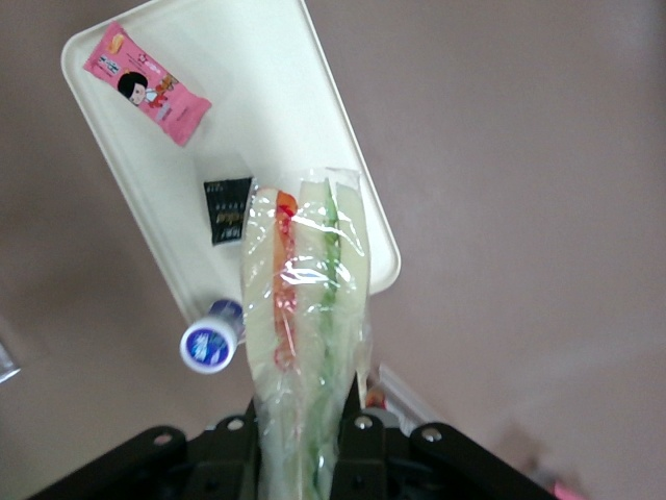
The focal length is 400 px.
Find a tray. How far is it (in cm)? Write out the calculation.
Pixel: (246, 54)
Endpoints: (126, 199), (345, 115)
Span in the image = √((345 − 126)² + (199 − 115)²) = 235 px
Actual span ≈ 26.8 cm
Depth = focal length × actual span / span in the image = 400 × 26.8 / 235 = 45.6 cm
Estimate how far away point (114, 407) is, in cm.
51.6
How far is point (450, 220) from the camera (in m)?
0.472
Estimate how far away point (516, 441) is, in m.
0.535
